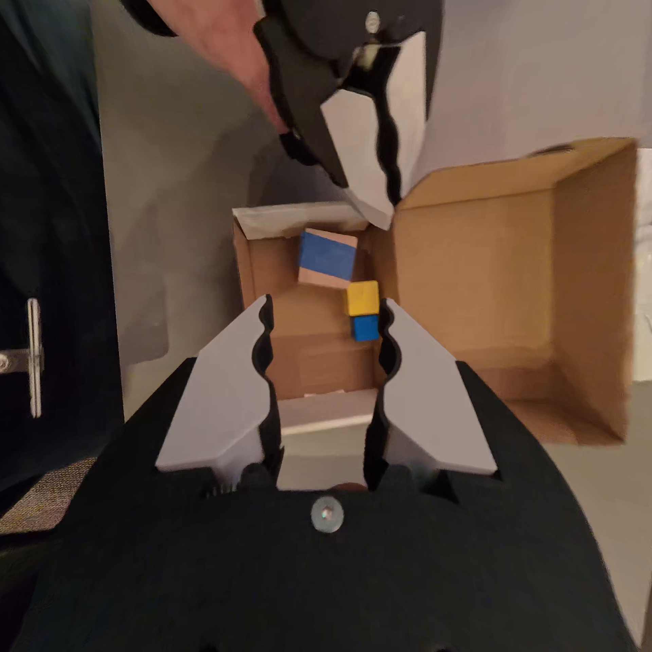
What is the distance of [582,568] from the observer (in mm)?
47

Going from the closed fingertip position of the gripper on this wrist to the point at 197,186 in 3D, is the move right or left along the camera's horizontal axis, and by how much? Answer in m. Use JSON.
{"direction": "left", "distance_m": 0.105}

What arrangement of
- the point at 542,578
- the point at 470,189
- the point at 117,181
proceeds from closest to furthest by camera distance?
the point at 542,578 < the point at 470,189 < the point at 117,181

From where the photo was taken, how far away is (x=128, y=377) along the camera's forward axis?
0.761 ft

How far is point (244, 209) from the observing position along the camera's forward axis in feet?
0.58

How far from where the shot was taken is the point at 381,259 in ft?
0.72

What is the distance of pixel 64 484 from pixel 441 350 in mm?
1331

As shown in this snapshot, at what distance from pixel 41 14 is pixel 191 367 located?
0.32 m

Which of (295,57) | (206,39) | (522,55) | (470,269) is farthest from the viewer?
(522,55)

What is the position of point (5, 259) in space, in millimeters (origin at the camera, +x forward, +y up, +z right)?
(185, 45, -217)

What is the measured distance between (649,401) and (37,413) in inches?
21.53

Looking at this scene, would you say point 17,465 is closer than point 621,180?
No

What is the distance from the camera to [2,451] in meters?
0.21

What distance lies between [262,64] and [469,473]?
17.8cm

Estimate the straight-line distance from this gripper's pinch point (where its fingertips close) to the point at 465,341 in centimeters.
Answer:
11.3

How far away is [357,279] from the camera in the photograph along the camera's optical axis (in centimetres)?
24.2

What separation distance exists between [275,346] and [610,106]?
381 mm

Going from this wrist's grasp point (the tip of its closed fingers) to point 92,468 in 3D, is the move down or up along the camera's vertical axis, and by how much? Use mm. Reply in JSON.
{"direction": "down", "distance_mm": 46}

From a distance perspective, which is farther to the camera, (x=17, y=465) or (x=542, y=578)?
(x=17, y=465)

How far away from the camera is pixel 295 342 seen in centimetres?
24.4

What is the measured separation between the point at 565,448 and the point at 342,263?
313 millimetres

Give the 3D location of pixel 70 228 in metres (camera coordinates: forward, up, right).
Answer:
(0.212, 0.075, -0.198)

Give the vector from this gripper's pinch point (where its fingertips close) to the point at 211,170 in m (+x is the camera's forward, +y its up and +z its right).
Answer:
(0.070, 0.112, -0.094)

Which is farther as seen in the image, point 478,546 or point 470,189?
point 470,189

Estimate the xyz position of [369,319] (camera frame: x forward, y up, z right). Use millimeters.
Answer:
(229, 6, 36)

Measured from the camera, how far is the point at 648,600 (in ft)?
1.08

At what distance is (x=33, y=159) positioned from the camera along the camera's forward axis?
0.652 feet
